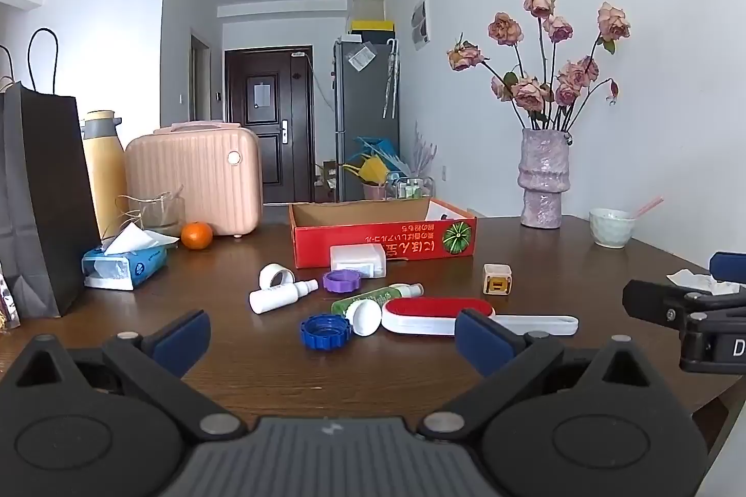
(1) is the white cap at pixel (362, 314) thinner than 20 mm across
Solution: no
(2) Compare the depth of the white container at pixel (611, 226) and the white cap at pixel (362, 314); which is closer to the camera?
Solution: the white cap
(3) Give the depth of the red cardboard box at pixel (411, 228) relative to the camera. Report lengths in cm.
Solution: 64 cm
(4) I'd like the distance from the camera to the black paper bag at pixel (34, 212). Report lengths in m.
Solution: 0.39 m
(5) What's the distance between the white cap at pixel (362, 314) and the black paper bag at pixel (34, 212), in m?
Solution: 0.44 m
